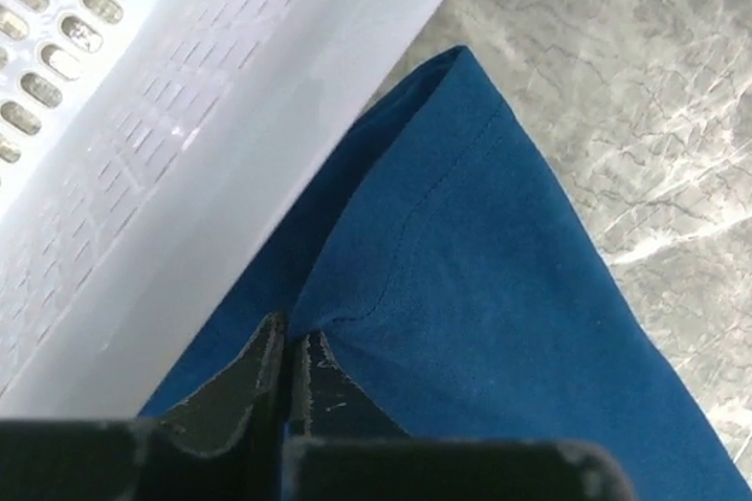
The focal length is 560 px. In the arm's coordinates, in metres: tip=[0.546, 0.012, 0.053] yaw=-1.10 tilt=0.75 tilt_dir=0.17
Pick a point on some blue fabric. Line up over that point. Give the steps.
Blue fabric: at (450, 273)
Going straight down, the gripper lands at: (272, 300)
Error right in the image ~ 0.062 m
Error up in the image ~ 0.008 m
Image right, in the arm's axes = (cos(yaw), sin(yaw)) = (cos(-1.10), sin(-1.10)) = (0.454, -0.891)
Image up, in the arm's axes = (-sin(yaw), cos(yaw)) = (0.891, 0.454)
Move = error right * image right + error up * image up = 0.062 * (0.454, -0.891) + 0.008 * (0.891, 0.454) = (0.035, -0.052) m
New position = tip + move = (0.546, 0.012) + (0.035, -0.052) = (0.581, -0.040) m
Distance to move = sqrt(0.035**2 + (-0.052)**2) = 0.063 m
Already lined up (within 0.02 m)? 0.063 >= 0.02, so no
